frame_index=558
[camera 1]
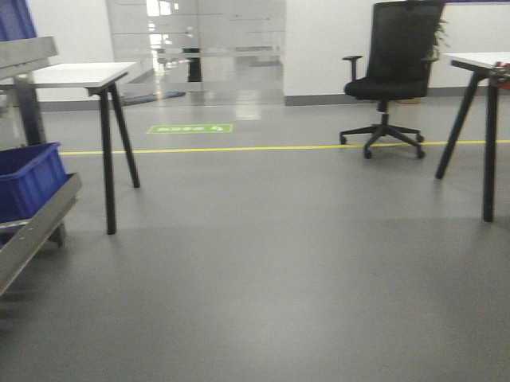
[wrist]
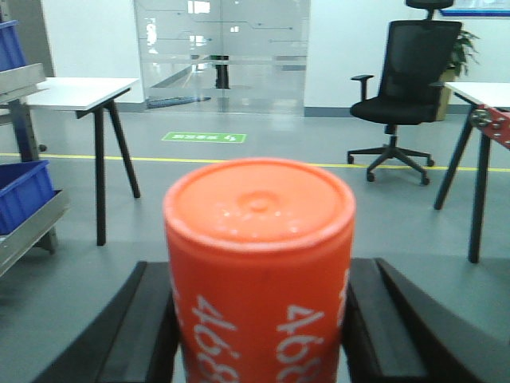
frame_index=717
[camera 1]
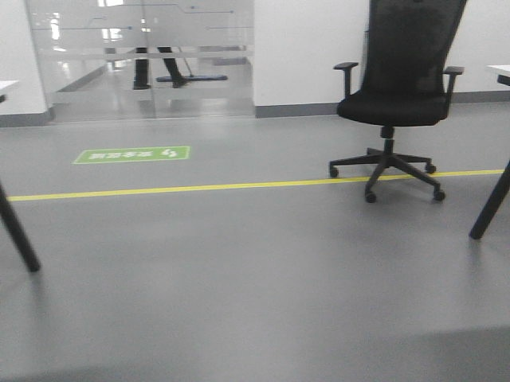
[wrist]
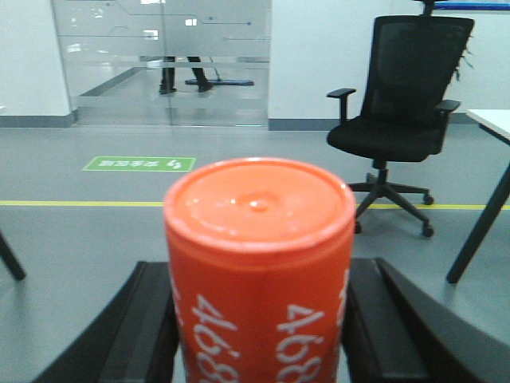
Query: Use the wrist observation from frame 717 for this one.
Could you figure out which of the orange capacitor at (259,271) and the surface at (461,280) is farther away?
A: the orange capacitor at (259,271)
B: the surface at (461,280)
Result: B
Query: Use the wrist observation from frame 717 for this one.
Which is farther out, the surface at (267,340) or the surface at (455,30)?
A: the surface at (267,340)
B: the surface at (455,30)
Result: B
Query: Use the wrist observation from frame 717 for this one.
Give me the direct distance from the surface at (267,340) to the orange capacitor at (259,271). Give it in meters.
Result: 0.02 metres
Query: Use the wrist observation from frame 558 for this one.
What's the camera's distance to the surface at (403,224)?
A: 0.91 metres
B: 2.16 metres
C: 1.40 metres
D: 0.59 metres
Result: B
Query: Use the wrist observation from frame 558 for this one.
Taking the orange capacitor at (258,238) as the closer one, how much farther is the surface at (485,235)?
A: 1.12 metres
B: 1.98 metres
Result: B
